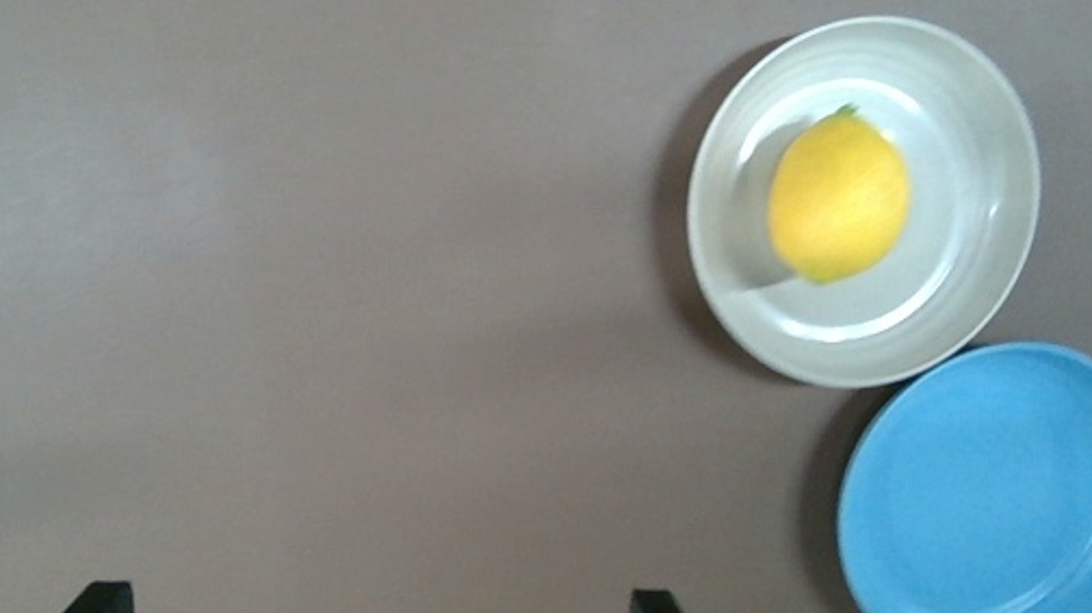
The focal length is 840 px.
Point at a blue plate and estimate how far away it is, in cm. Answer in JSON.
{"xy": [980, 510], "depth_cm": 49.9}
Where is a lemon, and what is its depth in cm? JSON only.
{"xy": [841, 185], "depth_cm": 40.7}
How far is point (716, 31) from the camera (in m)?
0.454
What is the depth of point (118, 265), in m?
0.443
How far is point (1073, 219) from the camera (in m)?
0.487
